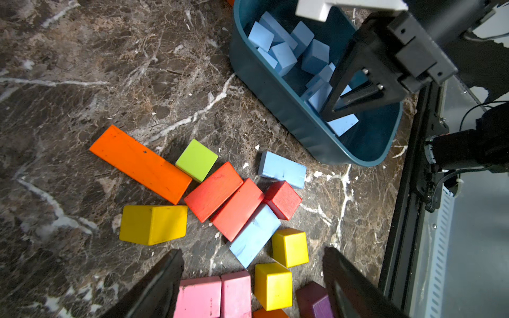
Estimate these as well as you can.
the blue building block at [260, 228] real width: 3 centimeters
the blue building block at [260, 228] depth value: 20 centimeters
distance from the blue building block at [260, 228] to the red-orange block at [115, 147]: 16 centimeters
